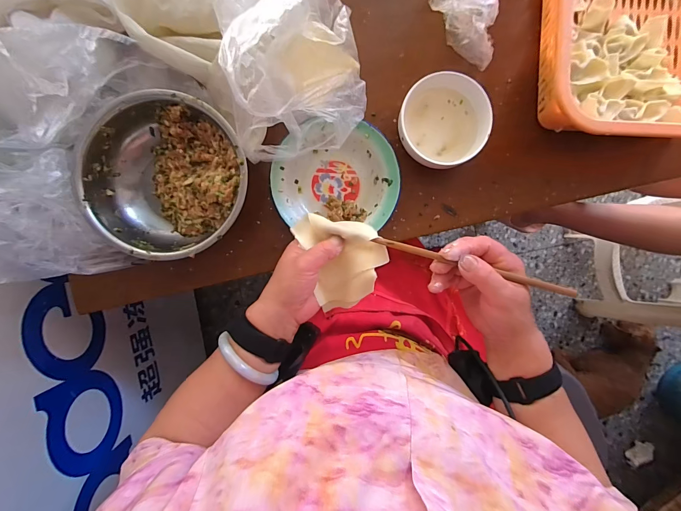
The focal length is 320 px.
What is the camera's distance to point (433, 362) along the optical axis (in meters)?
0.369

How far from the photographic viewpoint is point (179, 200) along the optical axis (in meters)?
0.428

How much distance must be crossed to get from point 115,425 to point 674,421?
65.80 inches

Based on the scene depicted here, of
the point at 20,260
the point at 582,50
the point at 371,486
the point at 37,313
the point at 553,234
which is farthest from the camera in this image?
the point at 553,234

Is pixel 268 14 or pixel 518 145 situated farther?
pixel 518 145

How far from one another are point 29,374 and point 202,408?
0.954 ft

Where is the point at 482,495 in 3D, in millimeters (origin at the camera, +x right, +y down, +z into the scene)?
(93, 158, 210)

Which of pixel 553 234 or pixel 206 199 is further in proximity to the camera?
pixel 553 234

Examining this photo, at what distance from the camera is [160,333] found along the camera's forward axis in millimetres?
723

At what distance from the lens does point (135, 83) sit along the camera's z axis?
420 millimetres

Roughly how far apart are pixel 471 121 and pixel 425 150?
2.82 inches

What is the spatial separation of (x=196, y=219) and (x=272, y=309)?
0.653 ft

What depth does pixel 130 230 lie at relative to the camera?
41.8 centimetres

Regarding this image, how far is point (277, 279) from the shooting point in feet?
1.062

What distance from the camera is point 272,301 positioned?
32.1 cm

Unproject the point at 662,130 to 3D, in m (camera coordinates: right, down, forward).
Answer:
(0.378, -0.147, 0.374)

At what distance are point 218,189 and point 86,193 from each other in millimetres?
154

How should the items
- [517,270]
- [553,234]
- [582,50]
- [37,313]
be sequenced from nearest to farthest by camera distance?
[517,270], [582,50], [37,313], [553,234]

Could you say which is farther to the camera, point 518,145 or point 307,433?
point 518,145

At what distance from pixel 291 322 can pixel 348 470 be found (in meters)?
0.149

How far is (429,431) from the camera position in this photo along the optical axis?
23.7 centimetres

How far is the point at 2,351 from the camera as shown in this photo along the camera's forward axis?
0.388 m

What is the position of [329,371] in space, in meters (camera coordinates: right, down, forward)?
(-0.010, 0.104, 0.287)
